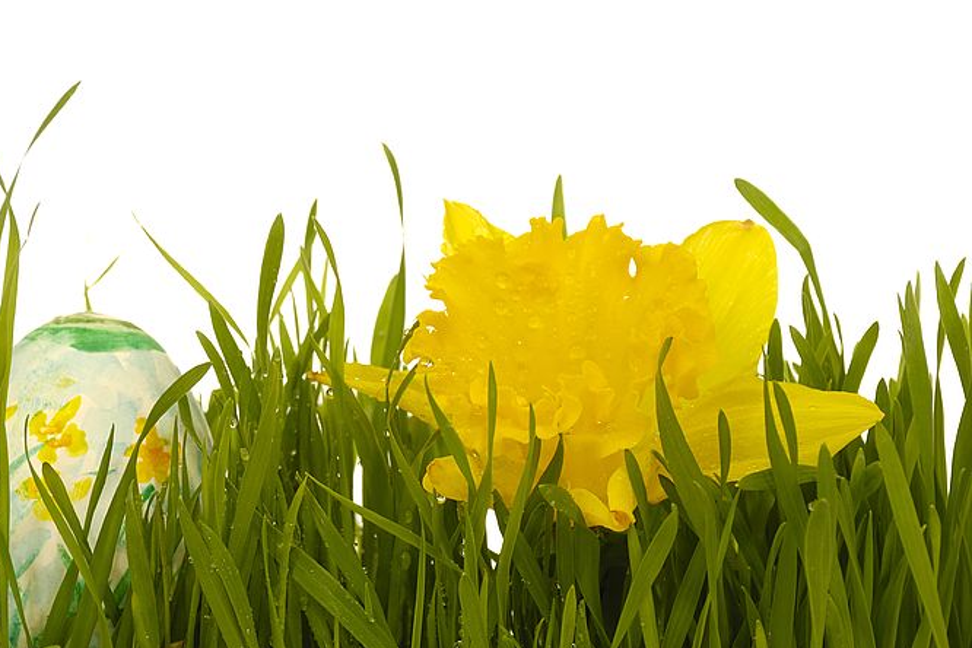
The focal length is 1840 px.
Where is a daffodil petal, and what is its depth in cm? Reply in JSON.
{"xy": [752, 423], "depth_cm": 28.9}
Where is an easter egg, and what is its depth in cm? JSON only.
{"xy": [70, 438], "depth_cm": 30.6}
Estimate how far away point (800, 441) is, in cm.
28.5
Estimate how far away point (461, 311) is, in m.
0.292
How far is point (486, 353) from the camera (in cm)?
29.0
